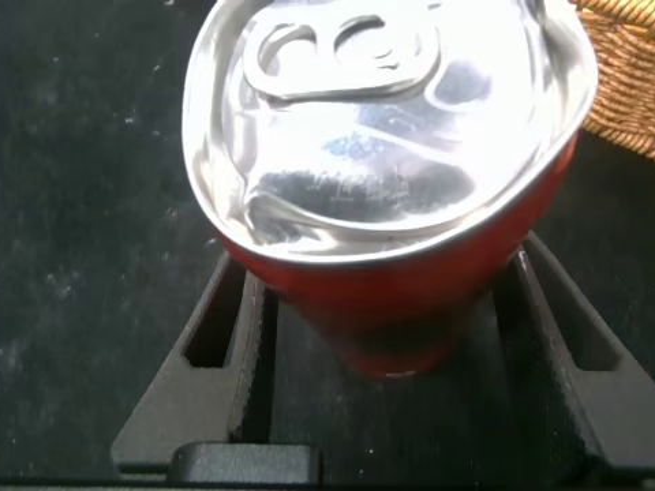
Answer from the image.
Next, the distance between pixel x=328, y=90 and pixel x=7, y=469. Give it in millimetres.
217 millimeters.

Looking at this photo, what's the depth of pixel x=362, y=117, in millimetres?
82 millimeters.

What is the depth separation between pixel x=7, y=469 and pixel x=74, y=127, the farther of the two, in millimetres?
66 millimeters.

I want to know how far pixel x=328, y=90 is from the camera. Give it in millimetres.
84 millimeters.

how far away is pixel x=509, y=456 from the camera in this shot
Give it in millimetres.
163 millimeters.

